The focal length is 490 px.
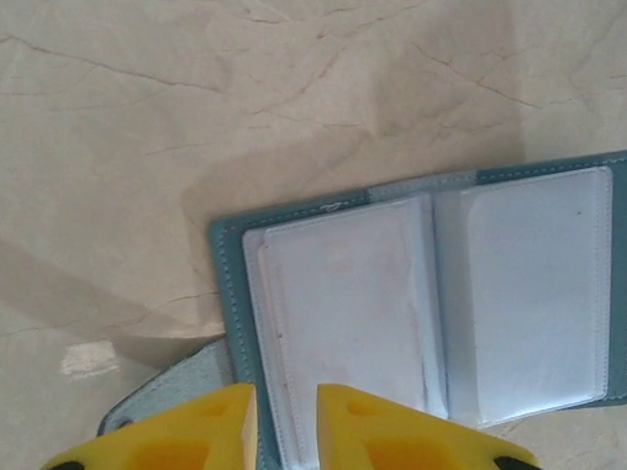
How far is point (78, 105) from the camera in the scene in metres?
0.138

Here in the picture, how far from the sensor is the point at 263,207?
16.4cm

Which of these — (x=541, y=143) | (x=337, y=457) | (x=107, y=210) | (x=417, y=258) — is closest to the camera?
(x=337, y=457)

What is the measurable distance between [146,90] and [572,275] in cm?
16.9

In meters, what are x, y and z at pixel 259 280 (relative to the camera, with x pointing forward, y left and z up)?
(0.164, 0.018, -0.015)

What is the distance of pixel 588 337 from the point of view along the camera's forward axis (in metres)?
0.200

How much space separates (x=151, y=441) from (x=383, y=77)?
13.9cm

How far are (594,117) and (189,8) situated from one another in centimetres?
16.5

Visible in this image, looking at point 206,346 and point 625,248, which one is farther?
point 625,248

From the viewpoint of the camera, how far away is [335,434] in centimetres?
7.0

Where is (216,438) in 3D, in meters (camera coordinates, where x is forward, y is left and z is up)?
(0.069, 0.014, -0.029)

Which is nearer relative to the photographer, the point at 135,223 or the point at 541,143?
the point at 135,223

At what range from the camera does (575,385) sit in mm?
204

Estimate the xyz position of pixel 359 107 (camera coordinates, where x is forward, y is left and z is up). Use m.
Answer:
(0.168, -0.016, 0.044)

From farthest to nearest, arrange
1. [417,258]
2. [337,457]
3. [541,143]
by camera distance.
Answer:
[541,143], [417,258], [337,457]

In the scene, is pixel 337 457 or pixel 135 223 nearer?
pixel 337 457

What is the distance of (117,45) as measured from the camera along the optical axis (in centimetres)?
13.8

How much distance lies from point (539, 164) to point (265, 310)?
11.1 centimetres

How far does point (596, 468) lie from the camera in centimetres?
24.9

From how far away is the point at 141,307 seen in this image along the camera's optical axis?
6.17 inches

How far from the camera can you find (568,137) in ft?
0.660

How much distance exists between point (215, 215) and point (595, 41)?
0.539ft

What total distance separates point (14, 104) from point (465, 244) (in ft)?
0.503
